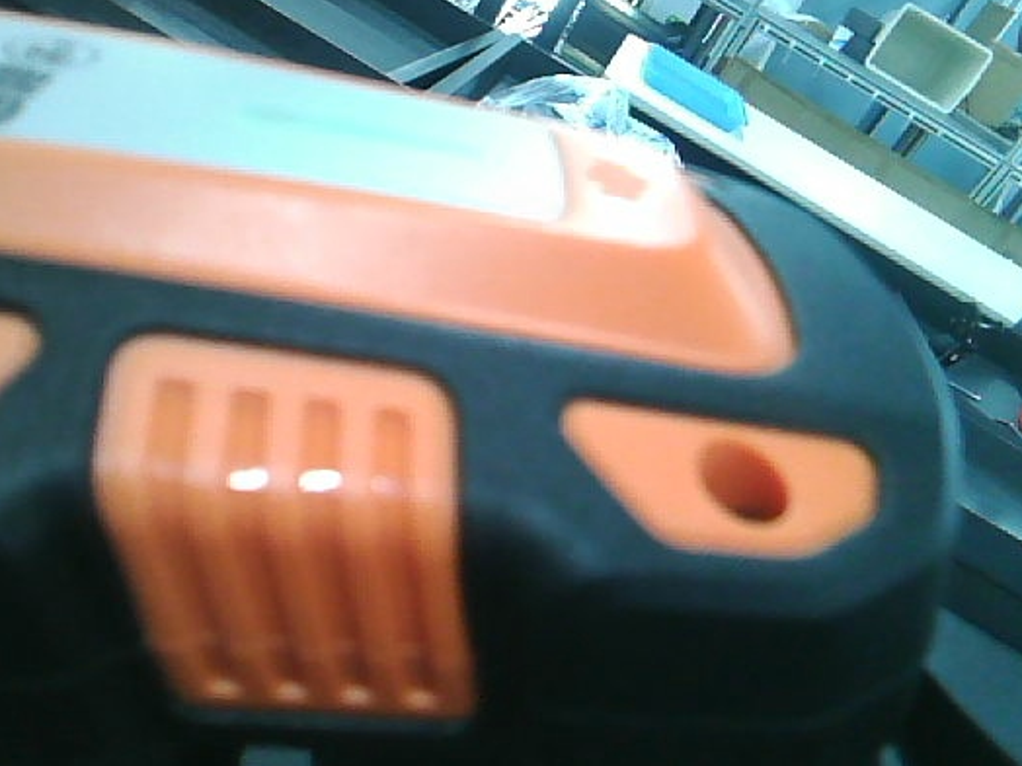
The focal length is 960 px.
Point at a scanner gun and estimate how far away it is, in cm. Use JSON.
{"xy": [404, 412], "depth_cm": 5.7}
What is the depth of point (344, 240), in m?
0.065
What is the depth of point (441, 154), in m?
0.079
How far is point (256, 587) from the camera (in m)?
0.057
